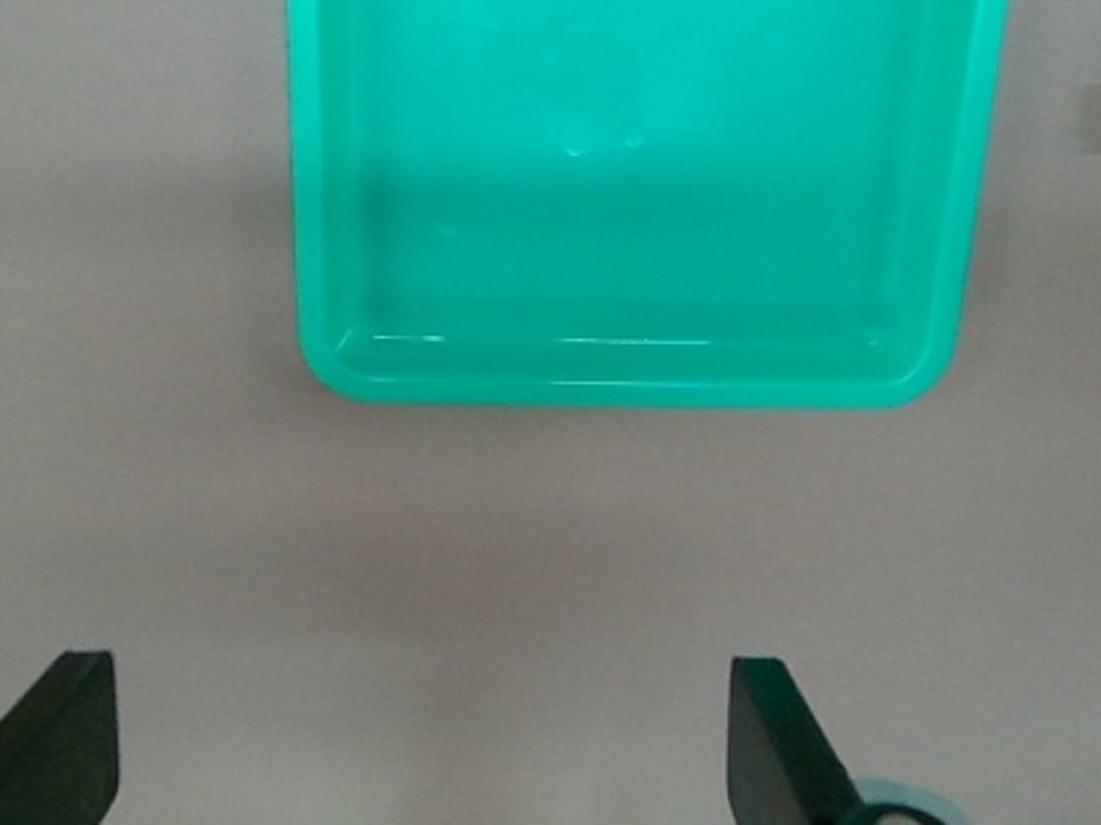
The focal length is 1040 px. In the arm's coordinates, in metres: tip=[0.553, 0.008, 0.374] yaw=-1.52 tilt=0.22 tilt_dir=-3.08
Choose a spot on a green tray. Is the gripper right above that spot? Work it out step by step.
Green tray: at (640, 119)
Spot straight below the gripper: (466, 179)
Error right in the picture ≈ 0.088 m
Error up in the picture ≈ 0.029 m
Picture right, in the arm's axes = (cos(yaw), sin(yaw)) = (cos(-1.52), sin(-1.52)) = (0.051, -0.999)
Picture up, in the arm's axes = (-sin(yaw), cos(yaw)) = (0.999, 0.051)
Move = error right × picture right + error up × picture up = 0.088 × (0.051, -0.999) + 0.029 × (0.999, 0.051) = (0.033, -0.086) m
Target = tip + move = (0.553, 0.008) + (0.033, -0.086) = (0.586, -0.078) m
Distance to move = √(0.033² + (-0.086)²) = 0.092 m
Lined up (within 0.02 m)? 0.092 ≥ 0.02, so no
